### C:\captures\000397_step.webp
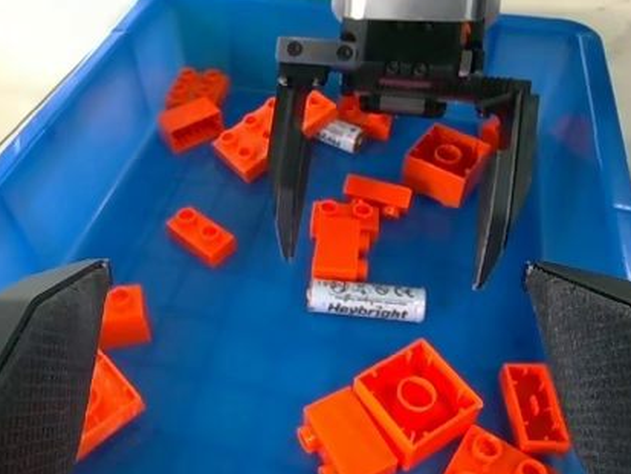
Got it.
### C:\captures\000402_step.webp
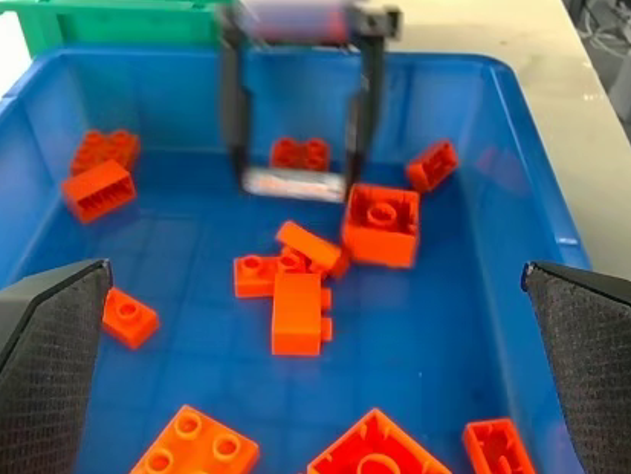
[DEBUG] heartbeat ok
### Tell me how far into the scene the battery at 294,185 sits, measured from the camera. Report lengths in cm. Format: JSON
{"answer_cm": 28.1}

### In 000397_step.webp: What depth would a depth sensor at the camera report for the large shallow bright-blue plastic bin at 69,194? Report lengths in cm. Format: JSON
{"answer_cm": 25.7}

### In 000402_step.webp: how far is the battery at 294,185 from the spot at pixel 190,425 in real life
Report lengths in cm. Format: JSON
{"answer_cm": 12.5}

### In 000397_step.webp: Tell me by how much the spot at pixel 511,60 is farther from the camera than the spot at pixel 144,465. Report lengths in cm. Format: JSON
{"answer_cm": 11.2}

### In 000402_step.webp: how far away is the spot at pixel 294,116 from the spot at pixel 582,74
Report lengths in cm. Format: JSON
{"answer_cm": 24.3}

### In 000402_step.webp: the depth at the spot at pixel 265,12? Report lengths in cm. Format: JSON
{"answer_cm": 18.7}

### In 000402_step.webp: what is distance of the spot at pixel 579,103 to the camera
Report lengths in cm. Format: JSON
{"answer_cm": 39.9}

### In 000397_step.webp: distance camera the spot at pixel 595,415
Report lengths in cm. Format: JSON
{"answer_cm": 8.5}

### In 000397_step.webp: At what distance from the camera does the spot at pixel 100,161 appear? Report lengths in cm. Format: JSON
{"answer_cm": 27.7}

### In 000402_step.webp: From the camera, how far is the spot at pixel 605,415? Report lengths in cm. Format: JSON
{"answer_cm": 8.2}

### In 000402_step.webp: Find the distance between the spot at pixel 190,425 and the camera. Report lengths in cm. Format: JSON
{"answer_cm": 19.7}

